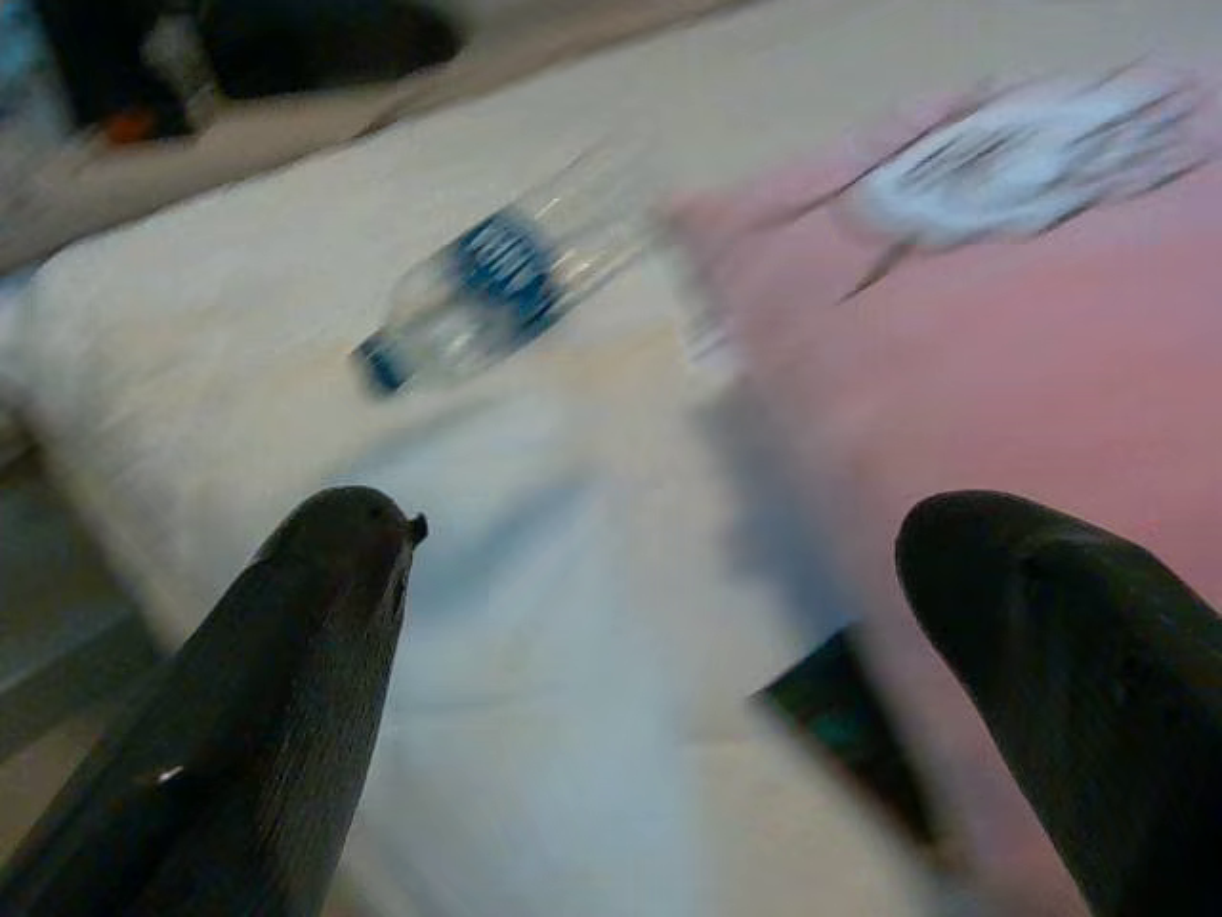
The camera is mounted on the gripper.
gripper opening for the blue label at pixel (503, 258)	4.6 centimeters.
